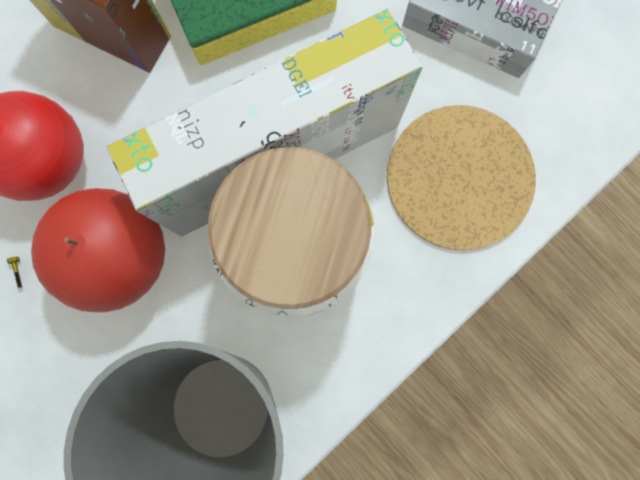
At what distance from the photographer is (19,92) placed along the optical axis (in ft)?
0.996

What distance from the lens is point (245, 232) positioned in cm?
24.5

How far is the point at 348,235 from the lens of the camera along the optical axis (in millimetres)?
245

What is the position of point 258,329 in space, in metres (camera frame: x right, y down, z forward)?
(-0.038, 0.055, 0.332)

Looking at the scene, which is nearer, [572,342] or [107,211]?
[107,211]

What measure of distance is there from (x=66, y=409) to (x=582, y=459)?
3.073ft

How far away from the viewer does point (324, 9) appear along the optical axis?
13.86 inches

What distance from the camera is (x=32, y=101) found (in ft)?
0.984

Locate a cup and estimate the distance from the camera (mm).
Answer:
[175, 419], 321 mm

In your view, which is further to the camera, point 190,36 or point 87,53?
point 87,53

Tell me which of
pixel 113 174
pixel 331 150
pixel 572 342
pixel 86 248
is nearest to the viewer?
pixel 86 248

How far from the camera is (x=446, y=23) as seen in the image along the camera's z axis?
0.335 meters

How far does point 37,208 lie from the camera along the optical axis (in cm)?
34.2

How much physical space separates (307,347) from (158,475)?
0.355ft

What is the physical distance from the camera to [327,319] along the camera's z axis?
0.333 metres

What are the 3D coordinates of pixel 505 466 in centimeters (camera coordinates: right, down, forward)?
(33.1, 40.4, 96.0)

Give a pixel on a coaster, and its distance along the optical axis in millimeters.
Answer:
(461,177), 342 millimeters

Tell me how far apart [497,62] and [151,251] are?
0.246 m

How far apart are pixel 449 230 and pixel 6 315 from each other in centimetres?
28.0
